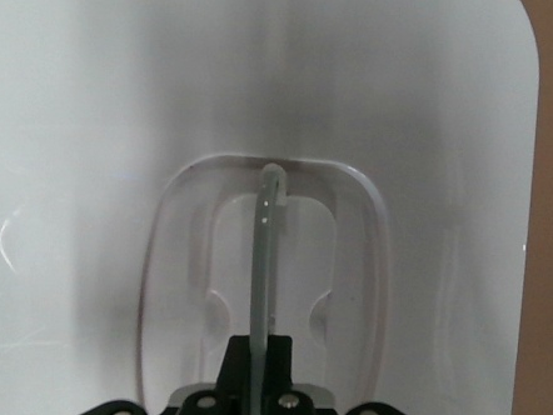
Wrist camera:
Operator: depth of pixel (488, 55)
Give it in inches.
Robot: approximately 7.8 inches
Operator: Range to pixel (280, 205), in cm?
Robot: approximately 19.6 centimeters
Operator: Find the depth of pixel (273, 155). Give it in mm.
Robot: approximately 196 millimeters
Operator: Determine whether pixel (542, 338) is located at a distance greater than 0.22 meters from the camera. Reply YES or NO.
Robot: YES
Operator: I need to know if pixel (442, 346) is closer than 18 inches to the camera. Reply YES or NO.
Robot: YES
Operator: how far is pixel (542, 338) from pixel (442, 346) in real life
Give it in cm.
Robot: approximately 25.8 centimeters
